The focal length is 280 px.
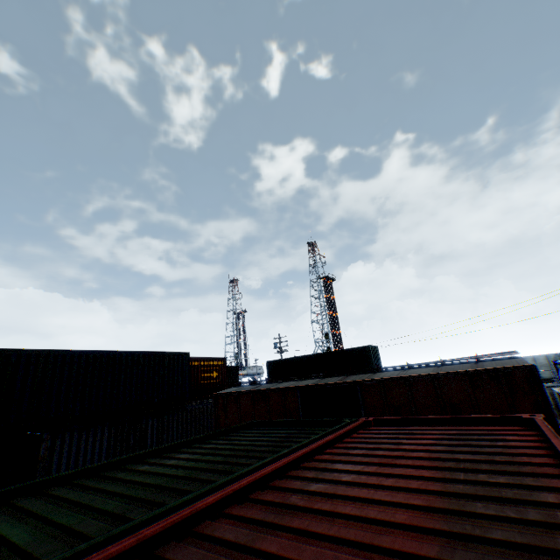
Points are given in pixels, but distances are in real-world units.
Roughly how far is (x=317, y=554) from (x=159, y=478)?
2.48 m

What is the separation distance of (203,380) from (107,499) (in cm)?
1902

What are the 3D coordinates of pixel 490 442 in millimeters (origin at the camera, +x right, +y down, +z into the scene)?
(2450, 1890, 3260)

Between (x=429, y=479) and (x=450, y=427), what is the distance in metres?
2.20

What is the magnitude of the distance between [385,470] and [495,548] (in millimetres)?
1326

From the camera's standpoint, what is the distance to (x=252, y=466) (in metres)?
2.93

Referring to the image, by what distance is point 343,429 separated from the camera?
4.36 meters

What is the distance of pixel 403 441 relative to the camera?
3.71 meters

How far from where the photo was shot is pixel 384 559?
4.89 ft

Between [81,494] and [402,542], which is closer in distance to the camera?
[402,542]

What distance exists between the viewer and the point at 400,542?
1.58 metres

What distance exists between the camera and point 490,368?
8320mm

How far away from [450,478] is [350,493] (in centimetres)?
88

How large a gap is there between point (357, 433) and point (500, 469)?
2.37 metres

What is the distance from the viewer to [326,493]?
2.36 meters

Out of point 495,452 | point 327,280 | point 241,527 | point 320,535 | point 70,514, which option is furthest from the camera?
point 327,280

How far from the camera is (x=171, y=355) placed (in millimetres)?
16203

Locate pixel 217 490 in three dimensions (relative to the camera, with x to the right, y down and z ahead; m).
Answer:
(-0.56, 1.88, 2.50)

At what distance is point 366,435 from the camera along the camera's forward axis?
429cm

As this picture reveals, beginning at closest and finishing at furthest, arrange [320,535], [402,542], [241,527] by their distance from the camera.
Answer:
[402,542], [320,535], [241,527]

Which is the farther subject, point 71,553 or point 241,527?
point 241,527

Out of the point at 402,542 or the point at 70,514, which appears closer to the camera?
the point at 402,542

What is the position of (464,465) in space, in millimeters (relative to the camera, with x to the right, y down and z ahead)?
(1727, 1743, 2625)
